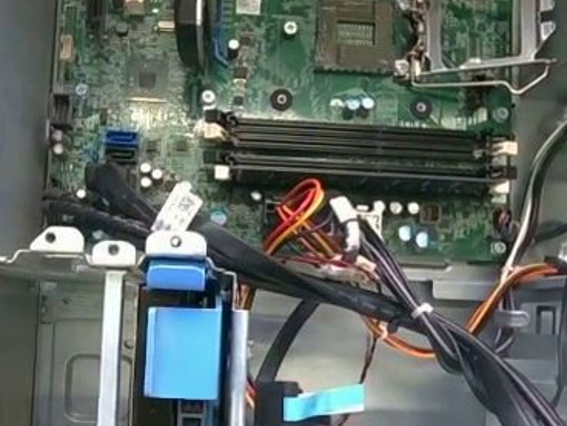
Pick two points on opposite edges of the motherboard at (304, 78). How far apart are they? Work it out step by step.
Physical size ≈ 23.5 cm
Opposite edges: (54, 70), (507, 85)
Apparent size = √((507 - 54)² + (85 - 70)²) = 453 px
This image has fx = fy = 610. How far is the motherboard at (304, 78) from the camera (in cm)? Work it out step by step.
Depth = focal length · physical size / apparent size = 610 · 23.5 / 453 = 31.6 cm
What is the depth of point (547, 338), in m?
0.276
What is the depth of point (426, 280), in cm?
33.1
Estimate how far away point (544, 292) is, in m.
0.283
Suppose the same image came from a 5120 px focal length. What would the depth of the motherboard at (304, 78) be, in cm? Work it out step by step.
Depth = focal length · physical size / apparent size = 5120 · 23.5 / 453 = 265.6 cm
